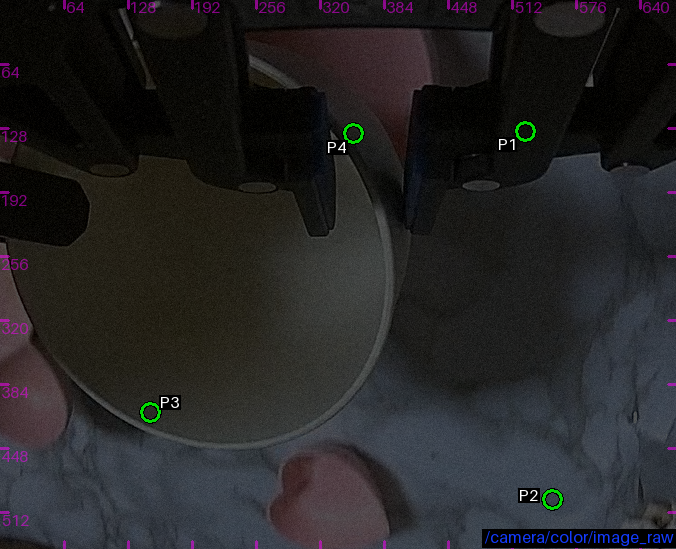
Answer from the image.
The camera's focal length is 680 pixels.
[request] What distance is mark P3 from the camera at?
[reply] It's roughly 18.7 cm from the lens.
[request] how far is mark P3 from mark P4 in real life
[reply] About 10.0 cm.
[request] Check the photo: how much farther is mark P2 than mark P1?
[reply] The gap is 25.4 cm.
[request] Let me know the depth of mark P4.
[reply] The depth is 14.2 cm.
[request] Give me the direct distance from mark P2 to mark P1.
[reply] I get 30.4 cm.
